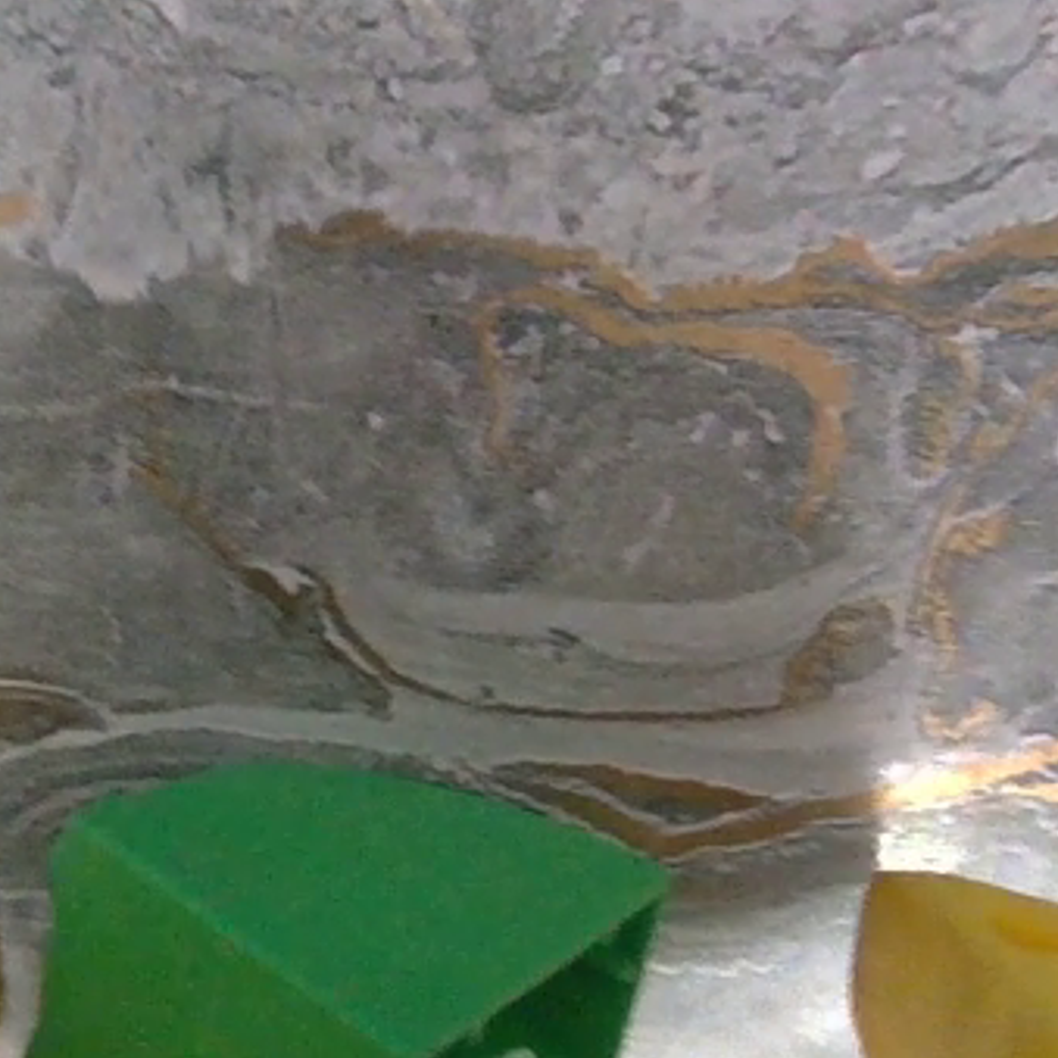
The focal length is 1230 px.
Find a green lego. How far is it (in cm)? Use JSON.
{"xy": [323, 953], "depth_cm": 7.0}
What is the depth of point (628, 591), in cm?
9.1
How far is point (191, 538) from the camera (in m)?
0.087
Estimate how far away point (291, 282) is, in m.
0.084
